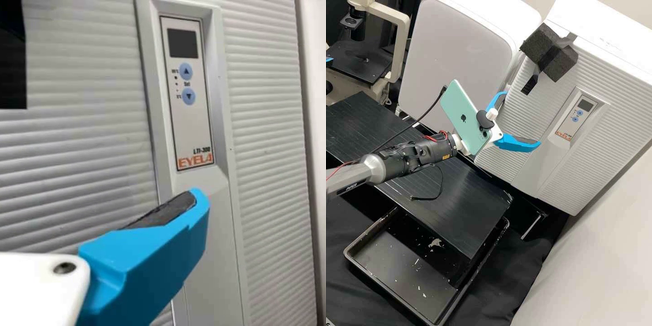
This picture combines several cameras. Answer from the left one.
How far back from the lens is the door at pixel 58,149, in centimeters? Digits only.
14.2

How far does the smooth panel strip at pixel 219,234 lie from the point of view of this shot, in centimeters? Digits only.
19.4

Camera-to-pixel 38,143 range, in centimeters? Digits only.
13.8

Can you estimate how far pixel 16,209 is from pixel 322,63, in centimeters? Digits only.
22.0

